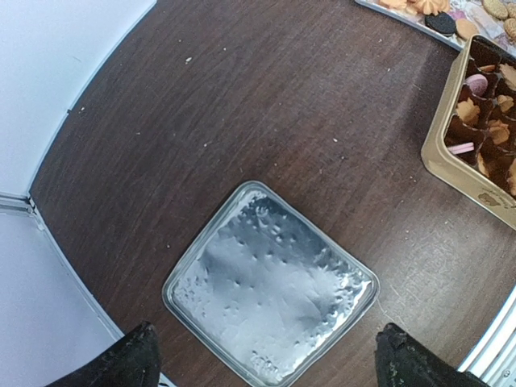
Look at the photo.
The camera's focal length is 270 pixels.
Up/down (gripper camera) from the gripper axis to the gold tin at pixel (480,52): up
the silver tray at pixel (264,288) forward distance from tips along the gripper's axis: 156 millimeters
the round tan cookie at pixel (466,28) left or right of hand: right
claw alignment to the black cookie at pixel (441,23): right: 234 millimeters; up: 200 millimeters
viewer distance to the black cookie at pixel (441,23): 259 millimeters
the gold tin at pixel (480,52) depth value: 223 millimeters
